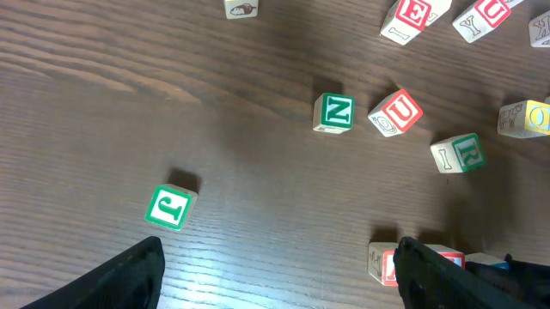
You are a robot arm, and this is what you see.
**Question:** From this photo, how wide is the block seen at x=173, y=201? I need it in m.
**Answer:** It's about 0.033 metres across.

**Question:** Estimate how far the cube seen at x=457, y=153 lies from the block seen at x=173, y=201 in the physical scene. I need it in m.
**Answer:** Approximately 0.254 metres.

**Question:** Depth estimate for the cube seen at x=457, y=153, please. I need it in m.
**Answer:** 0.254 metres.

